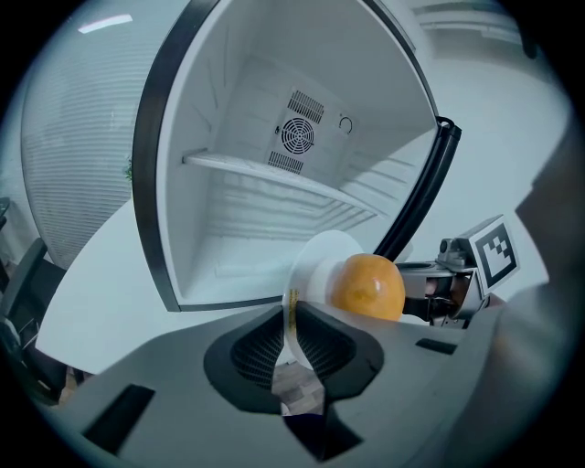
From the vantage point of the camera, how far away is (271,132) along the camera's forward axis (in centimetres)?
25.5

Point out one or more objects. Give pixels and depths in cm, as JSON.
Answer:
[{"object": "food", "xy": [367, 285], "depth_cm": 11.1}]

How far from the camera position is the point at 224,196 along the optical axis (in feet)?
0.96

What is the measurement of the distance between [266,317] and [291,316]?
1.19 inches

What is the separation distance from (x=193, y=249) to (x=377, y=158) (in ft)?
1.44

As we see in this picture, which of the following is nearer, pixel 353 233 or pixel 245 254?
pixel 245 254

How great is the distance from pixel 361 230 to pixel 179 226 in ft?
1.16

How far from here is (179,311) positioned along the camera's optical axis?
150 mm

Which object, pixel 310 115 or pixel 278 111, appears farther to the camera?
pixel 310 115

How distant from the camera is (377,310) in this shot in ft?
0.34

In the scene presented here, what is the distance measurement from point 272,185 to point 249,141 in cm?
11.5

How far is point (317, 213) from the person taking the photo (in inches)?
17.18

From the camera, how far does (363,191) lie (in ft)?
1.05

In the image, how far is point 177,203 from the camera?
10.9 cm

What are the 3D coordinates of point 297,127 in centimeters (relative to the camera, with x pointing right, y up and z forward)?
(1.0, 23.4, 25.7)

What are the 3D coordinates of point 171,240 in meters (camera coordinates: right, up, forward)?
(-0.115, -0.006, 0.106)

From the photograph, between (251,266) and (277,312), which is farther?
(251,266)

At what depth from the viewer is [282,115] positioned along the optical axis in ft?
0.79
